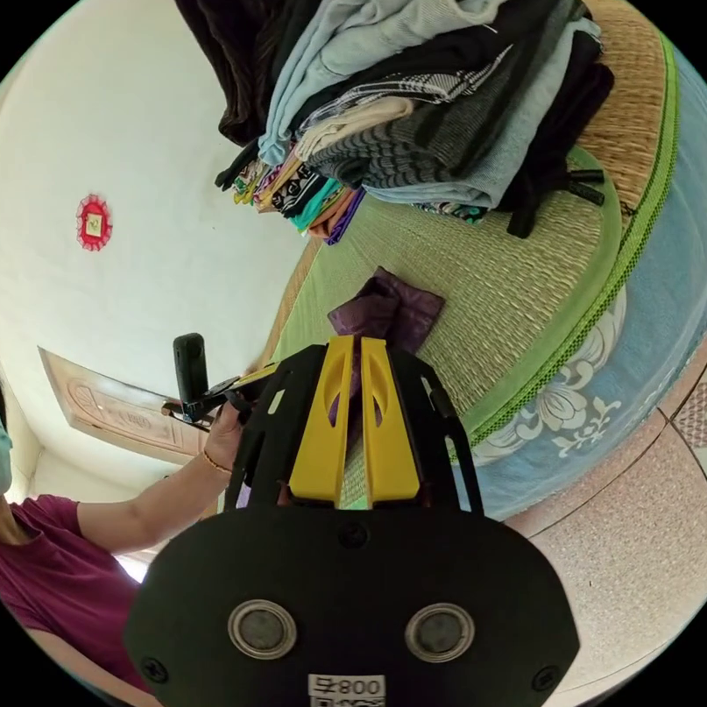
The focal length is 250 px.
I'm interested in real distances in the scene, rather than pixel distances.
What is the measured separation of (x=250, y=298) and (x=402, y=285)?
1244 millimetres

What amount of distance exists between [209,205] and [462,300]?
1277 millimetres

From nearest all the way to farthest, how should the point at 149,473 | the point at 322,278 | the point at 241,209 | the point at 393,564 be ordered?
the point at 393,564
the point at 322,278
the point at 241,209
the point at 149,473

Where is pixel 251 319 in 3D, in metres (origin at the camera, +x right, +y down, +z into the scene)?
(-0.612, -0.202, 1.403)

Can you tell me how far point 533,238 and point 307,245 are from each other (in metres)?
1.169

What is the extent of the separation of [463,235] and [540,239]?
0.321 ft

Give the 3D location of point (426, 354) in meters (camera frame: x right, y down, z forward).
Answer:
(0.077, 0.001, 0.254)

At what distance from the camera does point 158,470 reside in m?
2.373

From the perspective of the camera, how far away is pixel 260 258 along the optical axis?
1193 mm

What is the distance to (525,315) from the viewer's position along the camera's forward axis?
0.526 feet

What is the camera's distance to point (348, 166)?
0.819ft

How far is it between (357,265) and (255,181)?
396 mm

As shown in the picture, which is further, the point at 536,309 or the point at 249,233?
the point at 249,233

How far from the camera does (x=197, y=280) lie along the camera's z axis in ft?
3.897

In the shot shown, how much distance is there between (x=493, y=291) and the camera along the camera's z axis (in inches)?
7.60

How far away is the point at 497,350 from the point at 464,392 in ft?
0.145

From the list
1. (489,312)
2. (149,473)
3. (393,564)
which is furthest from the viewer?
(149,473)

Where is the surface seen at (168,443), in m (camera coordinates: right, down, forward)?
(-2.068, 1.020, 2.218)

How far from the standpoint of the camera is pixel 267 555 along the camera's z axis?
1.62 inches

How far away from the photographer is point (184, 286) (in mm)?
1189

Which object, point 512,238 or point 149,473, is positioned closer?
point 512,238

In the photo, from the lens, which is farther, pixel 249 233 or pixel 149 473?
pixel 149 473

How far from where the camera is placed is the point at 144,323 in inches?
49.71
